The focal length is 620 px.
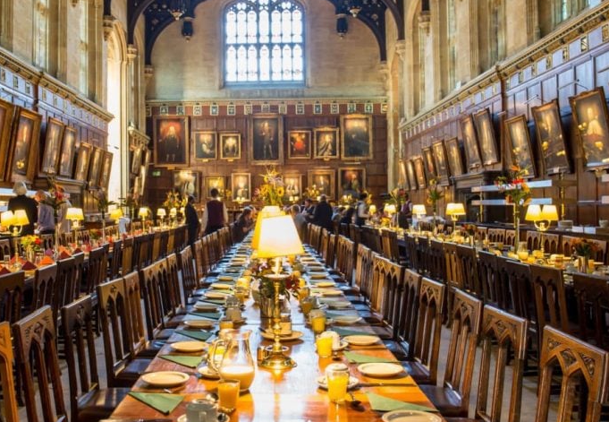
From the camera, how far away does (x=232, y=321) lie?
3.55 metres

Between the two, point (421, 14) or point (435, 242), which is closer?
point (435, 242)

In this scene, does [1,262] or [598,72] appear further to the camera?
[598,72]

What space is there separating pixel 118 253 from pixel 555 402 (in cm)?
583

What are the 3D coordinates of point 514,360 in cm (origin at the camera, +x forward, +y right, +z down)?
(244, 80, 57)

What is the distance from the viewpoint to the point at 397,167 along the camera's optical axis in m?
22.8

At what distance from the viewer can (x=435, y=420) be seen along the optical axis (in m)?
2.07

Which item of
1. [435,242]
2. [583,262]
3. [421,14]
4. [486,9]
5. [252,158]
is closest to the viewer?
[583,262]

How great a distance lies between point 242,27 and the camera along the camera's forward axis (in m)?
24.2

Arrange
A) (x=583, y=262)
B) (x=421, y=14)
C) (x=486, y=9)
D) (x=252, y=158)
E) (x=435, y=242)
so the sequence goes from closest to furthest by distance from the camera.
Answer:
(x=583, y=262) < (x=435, y=242) < (x=486, y=9) < (x=421, y=14) < (x=252, y=158)

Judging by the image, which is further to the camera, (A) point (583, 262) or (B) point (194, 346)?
(A) point (583, 262)

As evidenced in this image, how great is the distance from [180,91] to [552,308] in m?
21.3

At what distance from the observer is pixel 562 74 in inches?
409

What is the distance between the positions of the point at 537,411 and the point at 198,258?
18.5ft

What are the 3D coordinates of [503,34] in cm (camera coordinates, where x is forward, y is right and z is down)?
(1367, 424, -378)

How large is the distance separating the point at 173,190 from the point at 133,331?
764 inches

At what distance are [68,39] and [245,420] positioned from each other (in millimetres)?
14244

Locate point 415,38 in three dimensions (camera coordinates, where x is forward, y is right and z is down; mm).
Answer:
(20306, 3545, -5536)

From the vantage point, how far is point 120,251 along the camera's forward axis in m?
8.58

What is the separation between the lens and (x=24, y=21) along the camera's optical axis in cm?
1186

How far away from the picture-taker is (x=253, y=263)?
19.5ft

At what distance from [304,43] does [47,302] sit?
21041 mm

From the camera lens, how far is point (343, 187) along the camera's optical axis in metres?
23.8
